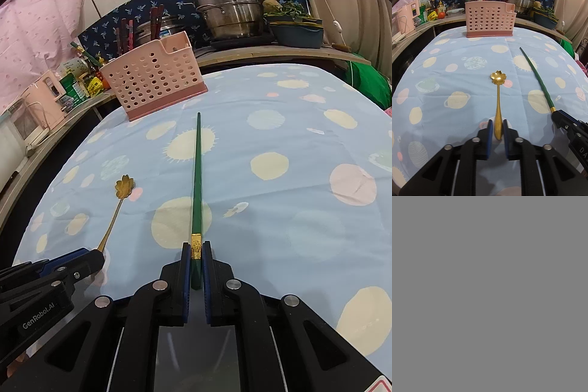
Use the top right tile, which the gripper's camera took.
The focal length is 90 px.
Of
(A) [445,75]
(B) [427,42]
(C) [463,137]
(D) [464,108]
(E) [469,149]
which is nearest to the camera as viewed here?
(E) [469,149]

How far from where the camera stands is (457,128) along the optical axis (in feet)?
0.406

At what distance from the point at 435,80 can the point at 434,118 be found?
84 mm

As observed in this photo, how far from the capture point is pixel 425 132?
115 mm

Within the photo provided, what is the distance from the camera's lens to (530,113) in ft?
0.455

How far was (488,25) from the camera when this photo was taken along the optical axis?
25.9cm

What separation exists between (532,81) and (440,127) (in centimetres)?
18.8

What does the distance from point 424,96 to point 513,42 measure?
305mm

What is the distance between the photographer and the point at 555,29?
1.868ft

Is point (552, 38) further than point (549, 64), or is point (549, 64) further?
point (552, 38)

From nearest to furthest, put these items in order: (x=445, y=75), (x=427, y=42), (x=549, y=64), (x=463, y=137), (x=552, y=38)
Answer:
1. (x=463, y=137)
2. (x=445, y=75)
3. (x=549, y=64)
4. (x=427, y=42)
5. (x=552, y=38)

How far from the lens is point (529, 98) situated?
15.3 centimetres

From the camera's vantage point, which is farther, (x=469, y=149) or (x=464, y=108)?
(x=464, y=108)

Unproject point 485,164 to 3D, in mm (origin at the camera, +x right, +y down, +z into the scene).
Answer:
(-8, 88, 98)

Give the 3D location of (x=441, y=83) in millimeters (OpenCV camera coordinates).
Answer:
(-97, -29, 167)

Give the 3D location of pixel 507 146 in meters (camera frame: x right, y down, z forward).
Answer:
(0.015, 0.044, 0.074)

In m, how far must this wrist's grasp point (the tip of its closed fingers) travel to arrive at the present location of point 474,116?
0.034

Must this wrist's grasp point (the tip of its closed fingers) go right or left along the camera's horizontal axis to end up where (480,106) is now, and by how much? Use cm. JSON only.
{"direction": "left", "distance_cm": 2.5}

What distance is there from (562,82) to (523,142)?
0.671ft

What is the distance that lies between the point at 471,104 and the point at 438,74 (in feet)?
0.365

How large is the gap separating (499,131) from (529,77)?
0.431 ft

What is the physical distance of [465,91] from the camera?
0.157 m

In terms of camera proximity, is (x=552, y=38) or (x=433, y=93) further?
(x=552, y=38)

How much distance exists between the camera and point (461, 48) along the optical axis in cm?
23.9

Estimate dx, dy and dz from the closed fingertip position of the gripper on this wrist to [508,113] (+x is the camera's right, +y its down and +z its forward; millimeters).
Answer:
(18, -12, 9)

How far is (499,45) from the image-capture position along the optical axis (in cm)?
24.8

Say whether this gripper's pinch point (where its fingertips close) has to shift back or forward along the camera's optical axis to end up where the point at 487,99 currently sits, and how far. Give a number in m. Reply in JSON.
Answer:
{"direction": "forward", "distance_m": 0.020}
